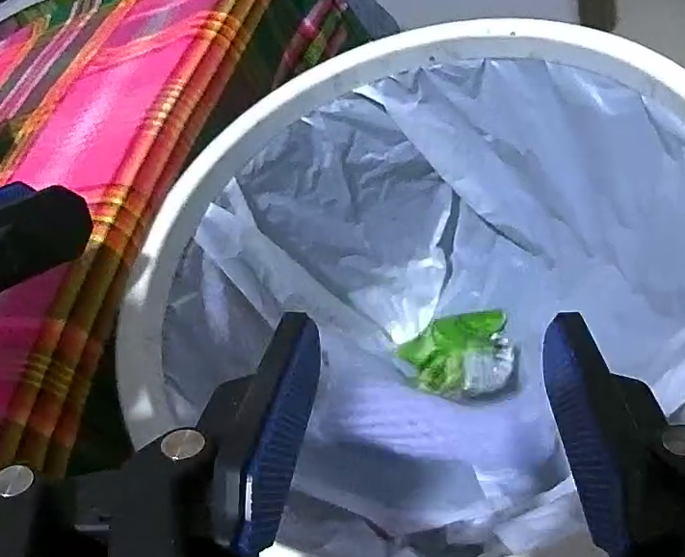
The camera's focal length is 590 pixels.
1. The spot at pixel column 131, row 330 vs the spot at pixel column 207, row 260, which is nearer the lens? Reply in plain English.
The spot at pixel column 131, row 330 is the nearer one.
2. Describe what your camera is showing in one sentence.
Two dark gripper fingers are held over a white round bin with a pale plastic liner and a crumpled green and clear item inside, next to a bright pink plaid cloth.
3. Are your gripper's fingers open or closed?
Open
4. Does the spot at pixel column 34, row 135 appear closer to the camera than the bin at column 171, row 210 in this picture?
Nope.
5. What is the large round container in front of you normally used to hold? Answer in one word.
Trash
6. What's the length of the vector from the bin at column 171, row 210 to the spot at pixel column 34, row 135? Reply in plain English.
14.0 cm or so.
